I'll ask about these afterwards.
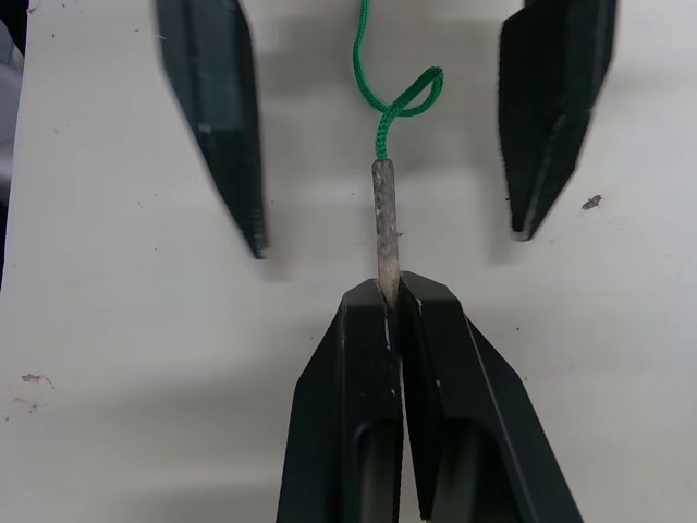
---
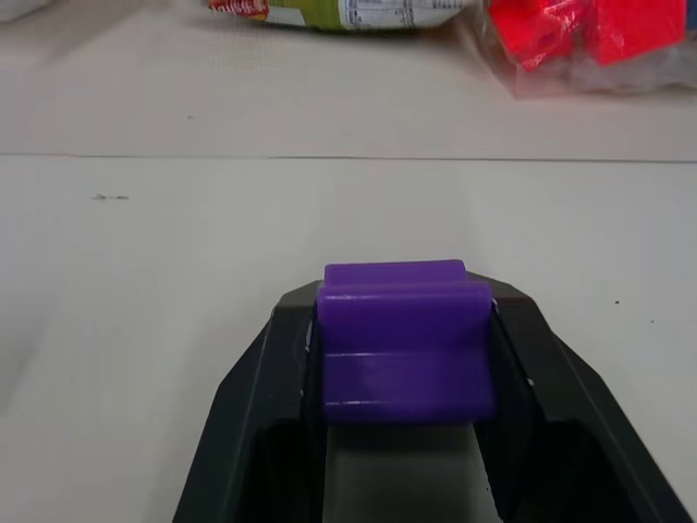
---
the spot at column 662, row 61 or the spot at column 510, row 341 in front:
The spot at column 510, row 341.
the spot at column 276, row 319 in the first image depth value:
0.11 metres.
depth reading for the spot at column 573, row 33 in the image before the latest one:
0.08 metres.
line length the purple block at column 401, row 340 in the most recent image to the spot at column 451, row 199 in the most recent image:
0.09 metres.
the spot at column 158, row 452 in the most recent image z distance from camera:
0.09 metres.
